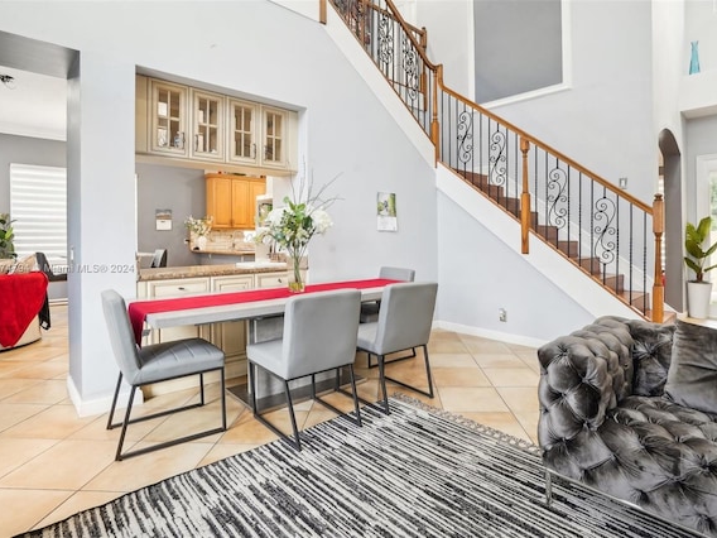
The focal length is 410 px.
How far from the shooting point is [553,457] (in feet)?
5.65

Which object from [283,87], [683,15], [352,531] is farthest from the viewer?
[683,15]

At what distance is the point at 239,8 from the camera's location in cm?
356

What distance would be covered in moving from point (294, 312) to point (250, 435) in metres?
0.90

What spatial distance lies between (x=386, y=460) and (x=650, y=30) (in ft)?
17.5

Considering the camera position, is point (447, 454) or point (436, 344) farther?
point (436, 344)

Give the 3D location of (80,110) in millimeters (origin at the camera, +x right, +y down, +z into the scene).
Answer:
(-1867, -1065, 2868)

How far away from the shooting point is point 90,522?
5.86 ft

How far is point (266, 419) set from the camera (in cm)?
276

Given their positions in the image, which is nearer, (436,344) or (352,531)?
(352,531)

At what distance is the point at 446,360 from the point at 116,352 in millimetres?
2752

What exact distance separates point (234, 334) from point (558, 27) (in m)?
5.56

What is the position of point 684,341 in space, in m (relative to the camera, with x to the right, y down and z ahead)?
(1.58, 0.35, 1.93)

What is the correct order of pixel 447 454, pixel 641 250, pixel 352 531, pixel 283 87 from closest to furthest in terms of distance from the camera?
pixel 352 531 → pixel 447 454 → pixel 283 87 → pixel 641 250

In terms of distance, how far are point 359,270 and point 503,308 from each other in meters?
1.69

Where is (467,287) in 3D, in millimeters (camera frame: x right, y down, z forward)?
(1346, 226, 5024)

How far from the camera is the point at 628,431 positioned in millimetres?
1593

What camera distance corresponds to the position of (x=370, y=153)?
4.66 metres

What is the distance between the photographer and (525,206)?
14.1 feet

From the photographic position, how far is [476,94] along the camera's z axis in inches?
247

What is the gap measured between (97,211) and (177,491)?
1.96m

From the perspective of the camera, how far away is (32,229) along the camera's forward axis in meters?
7.02

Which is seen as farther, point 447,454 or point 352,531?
point 447,454
